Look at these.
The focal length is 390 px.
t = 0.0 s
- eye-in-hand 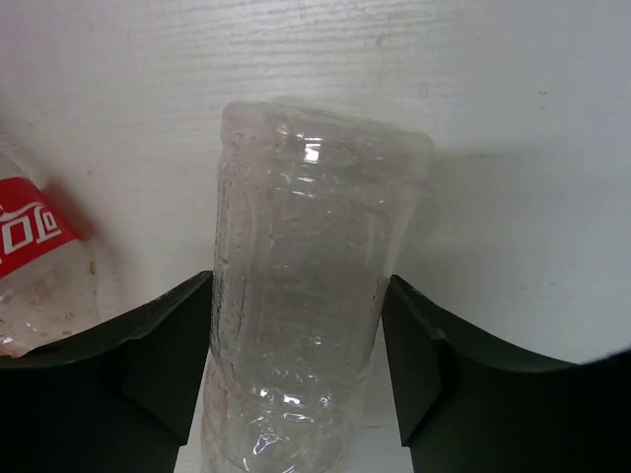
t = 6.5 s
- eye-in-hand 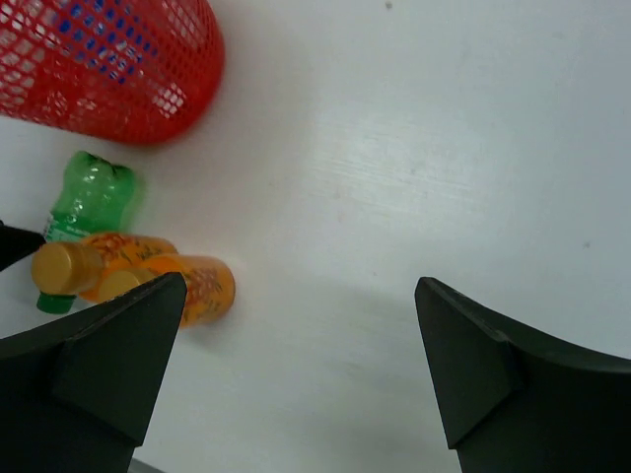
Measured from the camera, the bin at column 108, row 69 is 0.271m away.
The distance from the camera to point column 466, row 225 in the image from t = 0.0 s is 0.155m.
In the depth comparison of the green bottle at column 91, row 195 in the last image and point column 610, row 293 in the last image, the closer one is point column 610, row 293 in the last image.
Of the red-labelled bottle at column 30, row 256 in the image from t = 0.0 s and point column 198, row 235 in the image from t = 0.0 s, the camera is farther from point column 198, row 235 in the image from t = 0.0 s.
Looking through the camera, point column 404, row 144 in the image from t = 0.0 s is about 0.146m away.
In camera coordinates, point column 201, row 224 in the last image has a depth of 0.386m.
